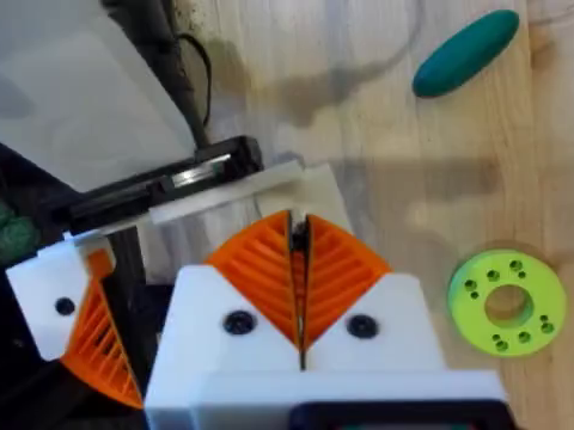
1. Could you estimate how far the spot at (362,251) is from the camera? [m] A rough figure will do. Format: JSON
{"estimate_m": 0.18}
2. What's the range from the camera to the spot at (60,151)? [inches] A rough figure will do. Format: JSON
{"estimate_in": 6}
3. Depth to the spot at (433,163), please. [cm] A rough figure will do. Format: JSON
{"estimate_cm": 36}
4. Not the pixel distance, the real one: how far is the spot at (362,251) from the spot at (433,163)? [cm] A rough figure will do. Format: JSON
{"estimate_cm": 22}
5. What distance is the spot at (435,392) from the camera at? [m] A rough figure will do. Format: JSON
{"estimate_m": 0.11}
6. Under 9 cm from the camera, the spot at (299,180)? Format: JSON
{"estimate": false}
